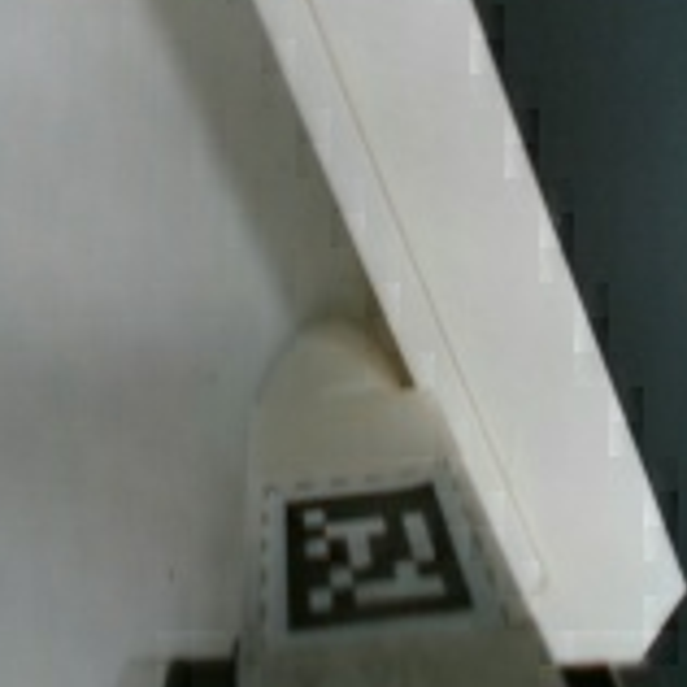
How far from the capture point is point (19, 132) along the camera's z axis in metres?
0.127

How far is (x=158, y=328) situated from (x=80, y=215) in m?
0.019

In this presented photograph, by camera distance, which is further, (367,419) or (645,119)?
(645,119)

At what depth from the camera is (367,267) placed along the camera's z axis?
0.113m

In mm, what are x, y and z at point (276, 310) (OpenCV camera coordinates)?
(-14, -4, 138)

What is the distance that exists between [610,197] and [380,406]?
7.2cm

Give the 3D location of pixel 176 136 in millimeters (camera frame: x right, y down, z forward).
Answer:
(-32, -22, 131)

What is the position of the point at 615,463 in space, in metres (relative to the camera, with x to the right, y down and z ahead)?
(0.049, 0.012, 0.124)

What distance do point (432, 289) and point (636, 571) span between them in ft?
0.165

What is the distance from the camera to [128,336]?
0.443 ft

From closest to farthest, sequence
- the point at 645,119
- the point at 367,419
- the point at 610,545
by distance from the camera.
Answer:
the point at 367,419 → the point at 610,545 → the point at 645,119

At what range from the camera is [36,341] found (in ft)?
0.436

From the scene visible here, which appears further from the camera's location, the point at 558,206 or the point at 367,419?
the point at 558,206

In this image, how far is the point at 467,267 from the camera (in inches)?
4.55

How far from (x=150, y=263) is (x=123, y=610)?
4.2 cm

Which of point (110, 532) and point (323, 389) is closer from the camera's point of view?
point (323, 389)

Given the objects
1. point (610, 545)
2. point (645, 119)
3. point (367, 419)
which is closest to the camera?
point (367, 419)

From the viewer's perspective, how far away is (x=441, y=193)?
113 millimetres

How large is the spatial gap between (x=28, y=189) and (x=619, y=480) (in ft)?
0.371

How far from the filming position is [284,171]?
0.442 ft

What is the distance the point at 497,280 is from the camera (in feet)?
0.383

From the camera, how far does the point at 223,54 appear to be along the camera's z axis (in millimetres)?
130

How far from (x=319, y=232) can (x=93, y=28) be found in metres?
0.047
